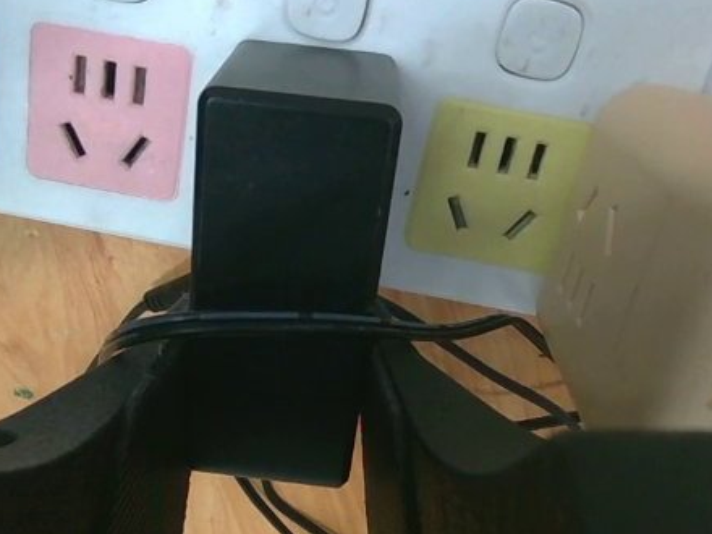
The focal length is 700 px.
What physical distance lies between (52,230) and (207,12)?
86mm

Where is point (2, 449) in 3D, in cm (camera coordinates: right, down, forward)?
(-3.7, 1.9, 7.1)

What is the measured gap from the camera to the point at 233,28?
0.437ft

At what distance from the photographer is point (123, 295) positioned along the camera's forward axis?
19.3 cm

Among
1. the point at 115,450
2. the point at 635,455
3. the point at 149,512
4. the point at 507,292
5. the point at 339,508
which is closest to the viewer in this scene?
the point at 635,455

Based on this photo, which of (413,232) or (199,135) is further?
(413,232)

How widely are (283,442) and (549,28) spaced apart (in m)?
0.09

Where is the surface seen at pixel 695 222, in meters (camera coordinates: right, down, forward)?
(0.048, -0.007, 0.103)

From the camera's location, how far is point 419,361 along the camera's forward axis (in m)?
0.12

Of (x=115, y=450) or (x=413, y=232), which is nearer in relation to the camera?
(x=115, y=450)

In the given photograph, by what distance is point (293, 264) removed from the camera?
0.11m

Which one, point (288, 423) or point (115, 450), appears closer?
point (115, 450)

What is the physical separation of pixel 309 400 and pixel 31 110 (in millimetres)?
84

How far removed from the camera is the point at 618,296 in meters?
0.12

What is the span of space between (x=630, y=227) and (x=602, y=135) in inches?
0.92

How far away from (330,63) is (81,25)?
5.3 centimetres

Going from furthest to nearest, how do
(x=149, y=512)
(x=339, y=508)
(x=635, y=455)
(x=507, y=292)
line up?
(x=339, y=508) → (x=507, y=292) → (x=149, y=512) → (x=635, y=455)

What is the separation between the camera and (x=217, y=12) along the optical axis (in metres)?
0.13

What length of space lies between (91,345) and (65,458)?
0.457ft

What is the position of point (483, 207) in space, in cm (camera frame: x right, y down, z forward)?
(2.7, -1.3, 14.9)

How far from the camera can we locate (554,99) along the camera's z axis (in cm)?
13.9

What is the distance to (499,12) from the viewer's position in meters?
0.13

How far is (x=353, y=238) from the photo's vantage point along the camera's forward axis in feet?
0.37
